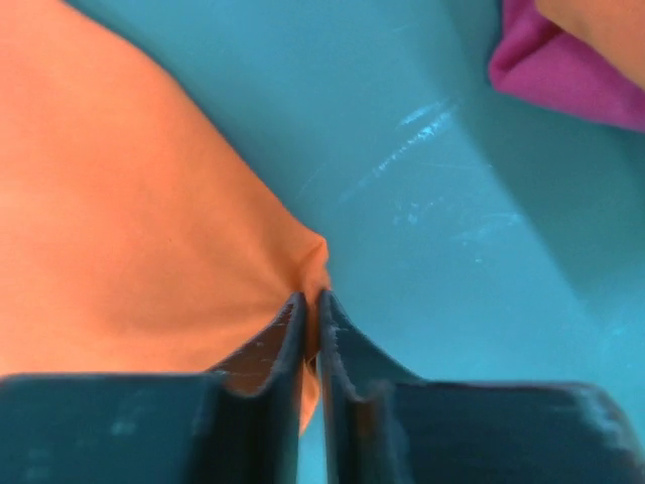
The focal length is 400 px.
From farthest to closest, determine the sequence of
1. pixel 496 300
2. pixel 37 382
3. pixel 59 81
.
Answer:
pixel 496 300
pixel 59 81
pixel 37 382

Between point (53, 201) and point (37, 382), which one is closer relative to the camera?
point (37, 382)

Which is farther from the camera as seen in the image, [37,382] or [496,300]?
[496,300]

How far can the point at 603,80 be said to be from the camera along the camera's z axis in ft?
0.343

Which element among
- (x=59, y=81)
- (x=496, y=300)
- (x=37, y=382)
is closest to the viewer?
(x=37, y=382)

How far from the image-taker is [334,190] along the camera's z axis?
0.469 ft

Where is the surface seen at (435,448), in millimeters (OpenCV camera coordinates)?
(9, 16, 30)

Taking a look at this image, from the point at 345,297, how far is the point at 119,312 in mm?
84

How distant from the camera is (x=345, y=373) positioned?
75mm

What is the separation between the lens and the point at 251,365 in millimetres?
80

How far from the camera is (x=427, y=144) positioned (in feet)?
0.460

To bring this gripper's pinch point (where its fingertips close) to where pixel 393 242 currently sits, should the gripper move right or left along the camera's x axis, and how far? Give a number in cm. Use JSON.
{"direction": "right", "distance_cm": 3.0}

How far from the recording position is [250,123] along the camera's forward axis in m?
0.136

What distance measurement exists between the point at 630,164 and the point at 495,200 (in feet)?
0.169

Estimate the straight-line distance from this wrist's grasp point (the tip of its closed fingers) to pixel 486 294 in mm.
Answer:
69

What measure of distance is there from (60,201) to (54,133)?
2.2 centimetres

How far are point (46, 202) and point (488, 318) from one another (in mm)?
169

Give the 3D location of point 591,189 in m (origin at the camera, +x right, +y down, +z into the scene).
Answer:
(0.101, -0.021, 0.146)

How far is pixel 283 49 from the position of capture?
13.1cm

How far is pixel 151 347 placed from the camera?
14.9cm

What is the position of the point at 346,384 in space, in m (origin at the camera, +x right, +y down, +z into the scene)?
(0.004, 0.024, 0.067)

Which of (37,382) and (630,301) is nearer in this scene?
(37,382)

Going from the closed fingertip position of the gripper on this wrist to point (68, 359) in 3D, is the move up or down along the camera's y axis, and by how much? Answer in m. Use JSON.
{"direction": "down", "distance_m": 0.024}

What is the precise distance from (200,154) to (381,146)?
6.3cm

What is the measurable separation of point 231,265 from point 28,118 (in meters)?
0.081

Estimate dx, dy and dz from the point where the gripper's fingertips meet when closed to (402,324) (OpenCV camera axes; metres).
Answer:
(0.036, 0.011, 0.008)

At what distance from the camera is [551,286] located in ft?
0.509
